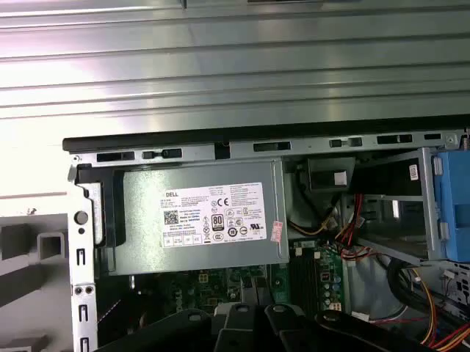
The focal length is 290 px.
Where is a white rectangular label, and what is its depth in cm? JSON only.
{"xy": [216, 214], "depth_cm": 21.5}
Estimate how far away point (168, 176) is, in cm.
21.4
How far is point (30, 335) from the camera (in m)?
0.351
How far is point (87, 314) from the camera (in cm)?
19.4
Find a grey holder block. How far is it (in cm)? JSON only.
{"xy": [15, 236], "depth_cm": 33.6}
